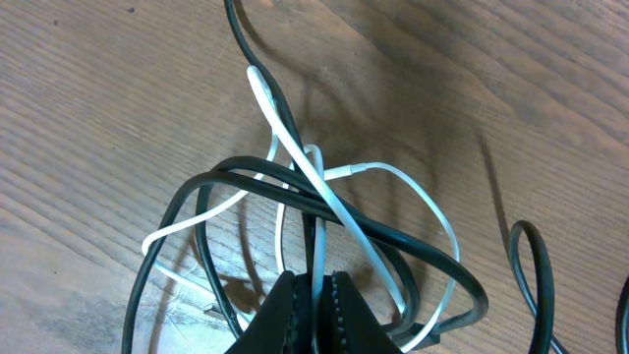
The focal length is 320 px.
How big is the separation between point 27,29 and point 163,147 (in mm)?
106

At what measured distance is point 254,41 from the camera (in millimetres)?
189

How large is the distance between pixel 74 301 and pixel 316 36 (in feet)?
0.69

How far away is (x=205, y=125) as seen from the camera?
0.19 metres

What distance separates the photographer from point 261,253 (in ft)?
0.61

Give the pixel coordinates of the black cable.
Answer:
(253,163)

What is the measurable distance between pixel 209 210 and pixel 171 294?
0.05 metres

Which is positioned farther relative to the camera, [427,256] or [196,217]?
[196,217]

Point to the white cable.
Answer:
[294, 156]

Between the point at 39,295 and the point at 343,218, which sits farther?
the point at 39,295

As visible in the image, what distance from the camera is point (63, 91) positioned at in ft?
0.61

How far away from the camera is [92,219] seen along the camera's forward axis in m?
0.18

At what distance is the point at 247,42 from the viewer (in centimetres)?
18.9

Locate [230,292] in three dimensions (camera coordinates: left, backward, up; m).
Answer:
(0.050, -0.185, -0.067)

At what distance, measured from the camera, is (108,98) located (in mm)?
186

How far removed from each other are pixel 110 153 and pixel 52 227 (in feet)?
0.18

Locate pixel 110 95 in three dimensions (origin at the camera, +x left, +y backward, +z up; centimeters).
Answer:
(12.1, -18.6, 4.8)

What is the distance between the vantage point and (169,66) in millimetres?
188
